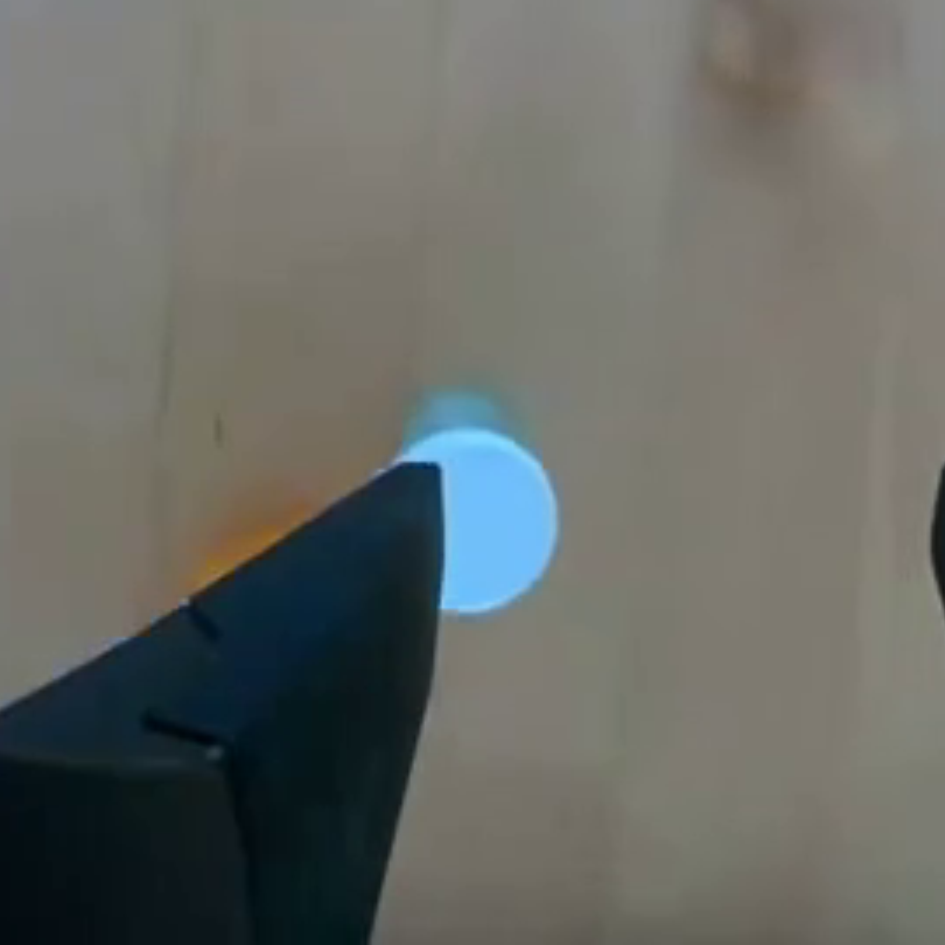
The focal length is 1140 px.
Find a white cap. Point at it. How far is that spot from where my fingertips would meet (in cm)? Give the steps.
Where the fingertips would meet: pixel (685, 523), depth ≈ 11.0 cm
White cap: pixel (495, 488), depth ≈ 16.3 cm
Forward = object depth - fingertip depth = 16.3 - 11.0 = 5.3 cm
Right of the fingertips ≈ -2.2 cm
Down from the fingertips ≈ 0.4 cm
Straight-line distance = sqrt(forward^2 + right^2 + down^2) = sqrt(5.3^2 + (-2.2)^2 + 0.4^2) = 5.8 cm
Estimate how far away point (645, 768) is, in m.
0.236
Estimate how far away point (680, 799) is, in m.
0.238
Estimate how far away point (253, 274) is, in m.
0.215
